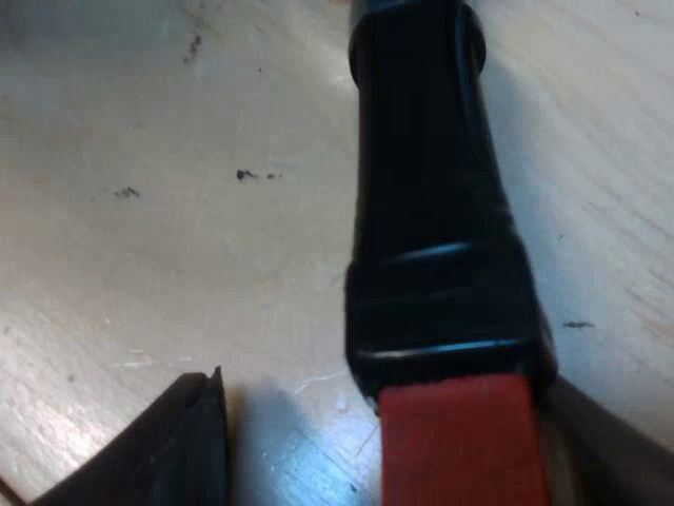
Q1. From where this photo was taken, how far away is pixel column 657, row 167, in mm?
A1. 142

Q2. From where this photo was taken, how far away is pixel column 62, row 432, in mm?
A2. 132

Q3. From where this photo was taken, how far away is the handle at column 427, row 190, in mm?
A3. 103

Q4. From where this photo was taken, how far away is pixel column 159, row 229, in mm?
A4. 145

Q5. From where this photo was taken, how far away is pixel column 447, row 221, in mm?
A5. 99

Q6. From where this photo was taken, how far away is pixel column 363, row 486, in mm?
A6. 125

